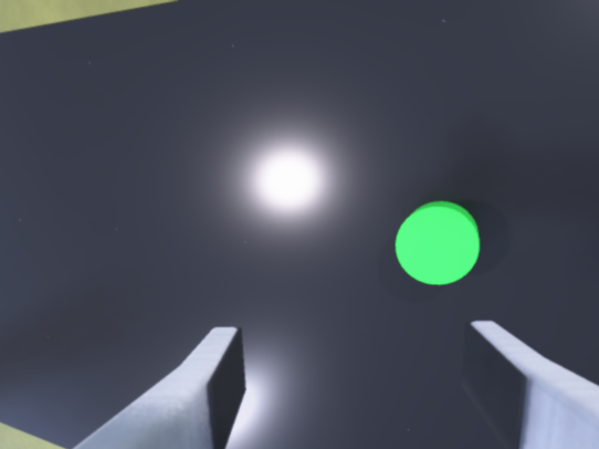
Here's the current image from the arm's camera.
In the gripper's forward direction, the gap from the tips to the cylinder at (x=438, y=243) measures 13.1 cm.
In the gripper's forward direction, the gap from the tips to the spot at (x=166, y=40) measures 23.4 cm.
The cylinder at (x=438, y=243) lies to the gripper's right.
To be in line with the spot at (x=166, y=40), the fingertips should slide 14.2 cm left.
